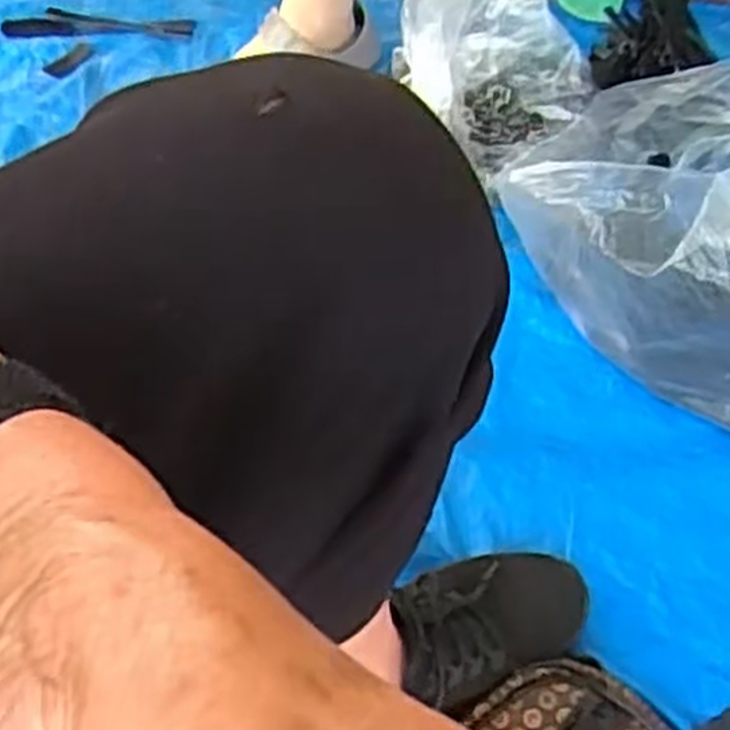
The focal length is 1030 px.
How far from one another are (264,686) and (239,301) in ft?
0.44

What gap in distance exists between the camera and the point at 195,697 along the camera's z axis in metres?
0.16

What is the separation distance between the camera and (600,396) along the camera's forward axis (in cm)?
78.5

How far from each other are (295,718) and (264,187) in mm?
154

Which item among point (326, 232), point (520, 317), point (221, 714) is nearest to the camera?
point (221, 714)

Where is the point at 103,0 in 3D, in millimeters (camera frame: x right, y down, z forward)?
(-237, -331, 940)

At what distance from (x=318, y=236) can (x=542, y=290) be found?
1.830ft

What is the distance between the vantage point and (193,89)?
30.5 centimetres

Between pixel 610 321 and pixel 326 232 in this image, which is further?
pixel 610 321

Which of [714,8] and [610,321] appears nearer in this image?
[610,321]

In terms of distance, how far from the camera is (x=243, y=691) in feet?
0.53

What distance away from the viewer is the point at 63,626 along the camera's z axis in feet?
0.57

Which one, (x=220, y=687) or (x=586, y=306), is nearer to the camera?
(x=220, y=687)

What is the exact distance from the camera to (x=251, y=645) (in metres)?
0.17

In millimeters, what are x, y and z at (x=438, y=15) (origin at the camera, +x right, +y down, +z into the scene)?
(61, -289, 835)

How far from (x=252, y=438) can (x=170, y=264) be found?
0.176 feet

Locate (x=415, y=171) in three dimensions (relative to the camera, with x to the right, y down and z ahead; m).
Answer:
(0.014, -0.054, 0.286)

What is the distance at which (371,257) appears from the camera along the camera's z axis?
0.929ft

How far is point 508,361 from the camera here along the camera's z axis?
793 mm

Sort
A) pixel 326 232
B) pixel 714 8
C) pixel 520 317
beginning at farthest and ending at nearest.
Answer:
pixel 714 8, pixel 520 317, pixel 326 232

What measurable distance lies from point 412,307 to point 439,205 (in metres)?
0.03

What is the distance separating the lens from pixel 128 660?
0.17m

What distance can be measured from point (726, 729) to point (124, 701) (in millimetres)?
88
